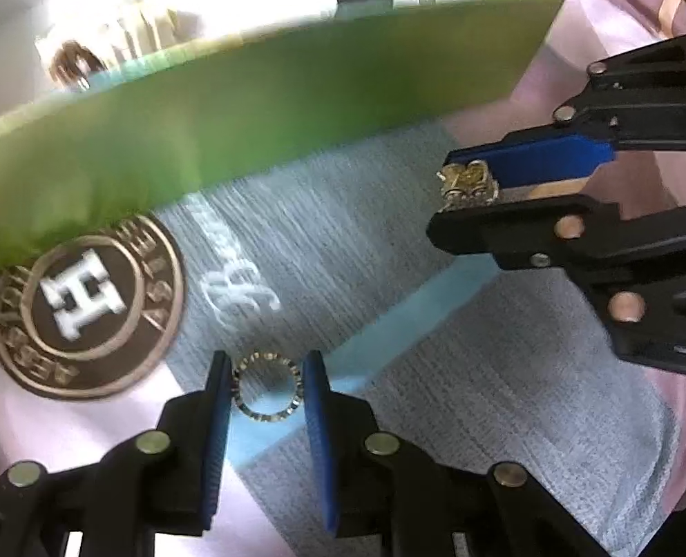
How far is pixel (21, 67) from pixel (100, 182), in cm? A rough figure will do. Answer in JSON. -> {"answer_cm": 14}
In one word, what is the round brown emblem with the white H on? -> Fabric
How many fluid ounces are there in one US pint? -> There are 16 US fluid ounces in one US pint.
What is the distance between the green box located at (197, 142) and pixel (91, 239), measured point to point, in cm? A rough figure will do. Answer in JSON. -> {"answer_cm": 6}
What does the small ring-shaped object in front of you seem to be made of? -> Shiny metal
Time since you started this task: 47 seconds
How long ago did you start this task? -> 47 seconds ago
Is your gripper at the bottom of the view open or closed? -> The gripper at the bottom is open.
